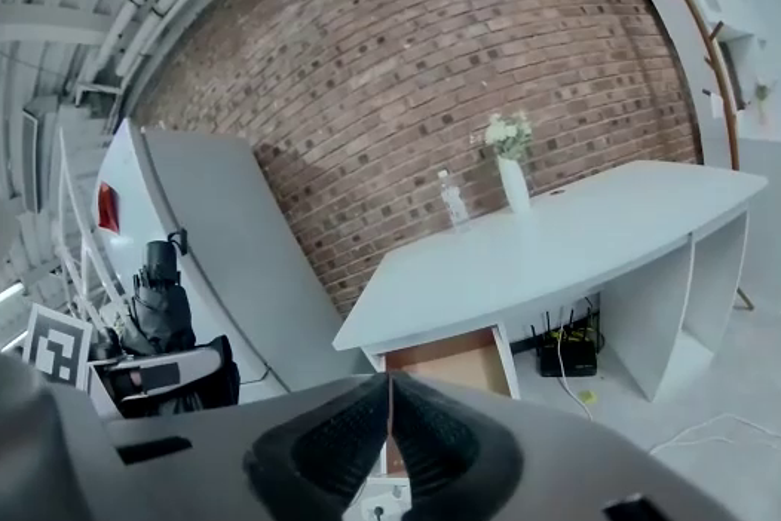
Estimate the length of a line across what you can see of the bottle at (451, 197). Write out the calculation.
Physical size ≈ 19.0 cm
Edge pixels: (441, 169), (461, 222)
Apparent size = √((461 - 441)² + (222 - 169)²) = 57 px
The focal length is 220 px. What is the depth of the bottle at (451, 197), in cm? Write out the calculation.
Depth = focal length · physical size / apparent size = 220 · 19.0 / 57 = 73.3 cm
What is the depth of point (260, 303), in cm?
63.7
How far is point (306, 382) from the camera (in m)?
0.682
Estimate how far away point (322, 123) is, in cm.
80.3
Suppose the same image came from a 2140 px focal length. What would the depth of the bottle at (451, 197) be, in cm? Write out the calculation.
Depth = focal length · physical size / apparent size = 2140 · 19.0 / 57 = 713.3 cm
